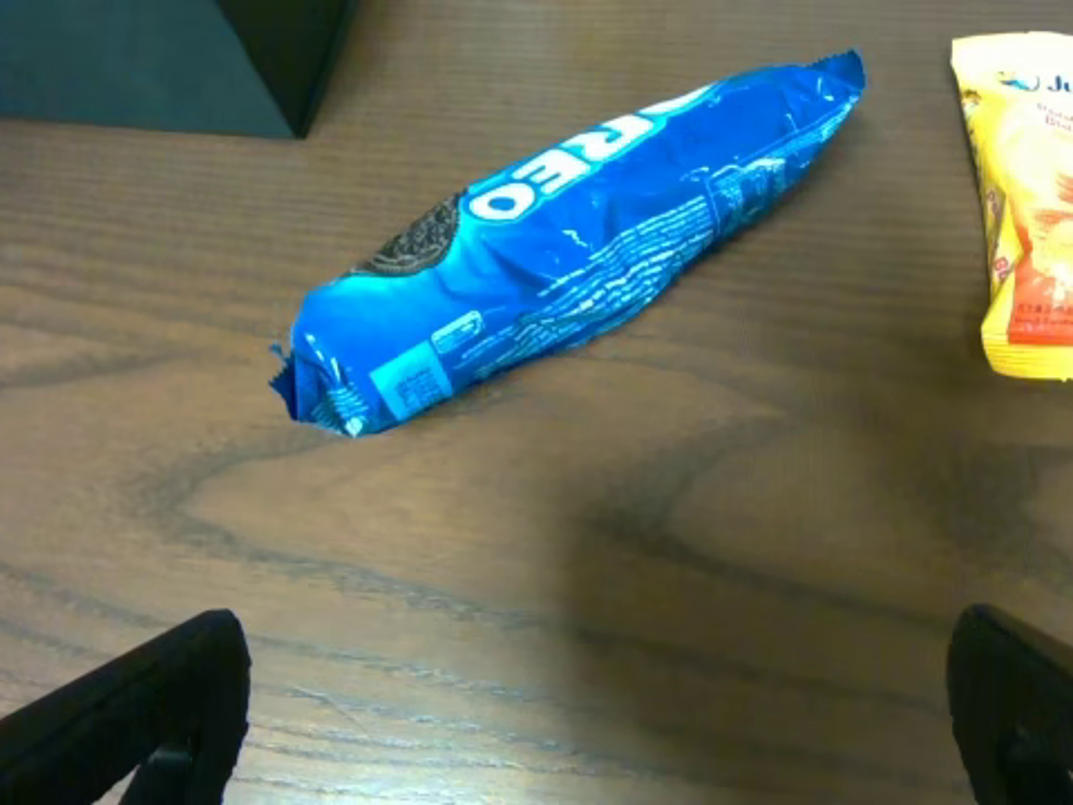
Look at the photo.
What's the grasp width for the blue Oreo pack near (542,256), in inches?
2.1

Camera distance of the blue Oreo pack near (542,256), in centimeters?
19.3

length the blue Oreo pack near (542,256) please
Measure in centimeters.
17.5

